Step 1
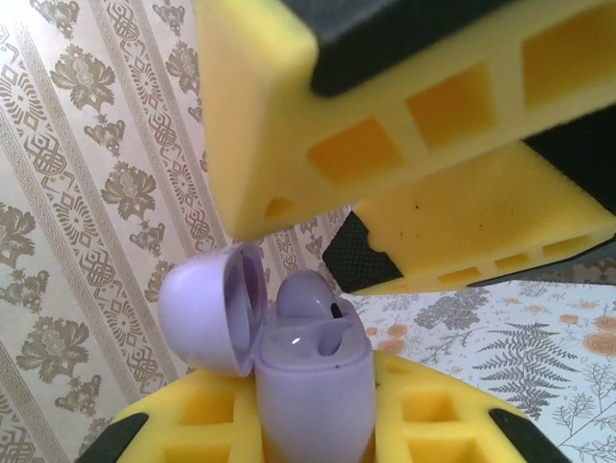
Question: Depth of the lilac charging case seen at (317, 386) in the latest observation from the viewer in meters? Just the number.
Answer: 0.05

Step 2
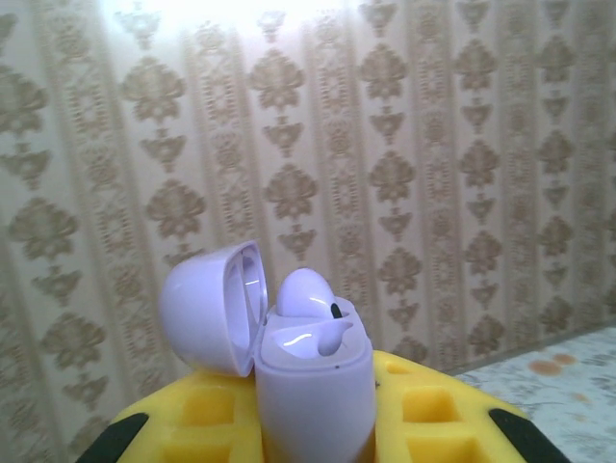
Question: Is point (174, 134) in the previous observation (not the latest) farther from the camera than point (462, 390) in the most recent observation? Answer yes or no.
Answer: yes

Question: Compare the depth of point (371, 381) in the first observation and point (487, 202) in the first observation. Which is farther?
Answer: point (487, 202) in the first observation

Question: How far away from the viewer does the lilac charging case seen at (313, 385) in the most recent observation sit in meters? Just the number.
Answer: 0.05

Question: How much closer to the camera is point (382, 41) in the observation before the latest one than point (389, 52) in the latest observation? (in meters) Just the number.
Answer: 0.46

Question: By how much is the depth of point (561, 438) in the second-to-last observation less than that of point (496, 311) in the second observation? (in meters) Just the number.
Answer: 0.28

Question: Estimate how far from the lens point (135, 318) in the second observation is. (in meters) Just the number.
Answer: 0.45

